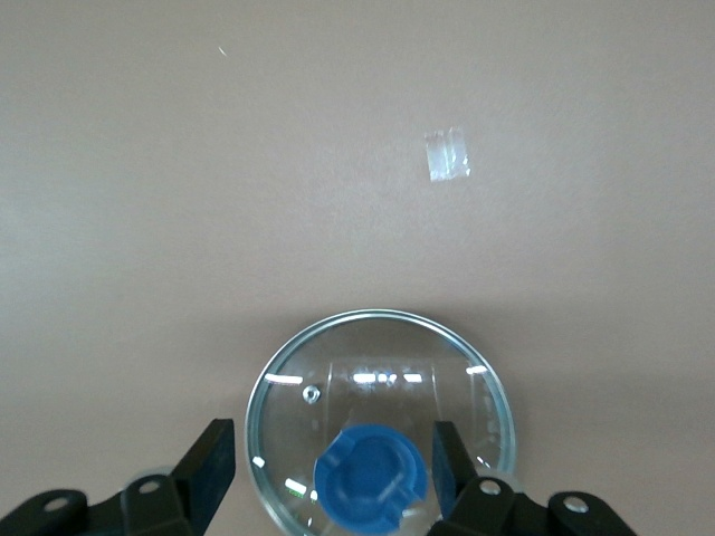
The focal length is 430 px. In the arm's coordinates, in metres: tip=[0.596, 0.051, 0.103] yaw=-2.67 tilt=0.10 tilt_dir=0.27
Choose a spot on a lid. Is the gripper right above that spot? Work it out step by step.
Lid: pixel (346, 404)
Going straight down, the gripper lands at: (362, 358)
Error right in the picture ≈ -0.011 m
Error up in the picture ≈ -0.030 m
Picture right, in the arm's axes = (cos(yaw), sin(yaw)) = (cos(-2.67), sin(-2.67)) = (-0.891, -0.454)
Picture up, in the arm's axes = (-sin(yaw), cos(yaw)) = (0.454, -0.891)
Move = error right × picture right + error up × picture up = -0.011 × (-0.891, -0.454) + (-0.030) × (0.454, -0.891) = (-0.004, 0.032) m
Target = tip + move = (0.596, 0.051) + (-0.004, 0.032) = (0.592, 0.083) m
Length of the move = √((-0.004)² + 0.032²) = 0.032 m
Lined up (within 0.02 m)? 0.032 ≥ 0.02, so no
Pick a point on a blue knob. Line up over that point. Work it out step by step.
Blue knob: pixel (371, 474)
Going straight down, the gripper lands at: (362, 358)
Error right in the picture ≈ 0.009 m
Error up in the picture ≈ -0.051 m
Picture right, in the arm's axes = (cos(yaw), sin(yaw)) = (cos(-2.67), sin(-2.67)) = (-0.891, -0.454)
Picture up, in the arm's axes = (-sin(yaw), cos(yaw)) = (0.454, -0.891)
Move = error right × picture right + error up × picture up = 0.009 × (-0.891, -0.454) + (-0.051) × (0.454, -0.891) = (-0.031, 0.041) m
Target = tip + move = (0.596, 0.051) + (-0.031, 0.041) = (0.565, 0.092) m
Length of the move = √((-0.031)² + 0.041²) = 0.051 m
Lined up before moving (within 0.02 m)? 0.051 ≥ 0.02, so no
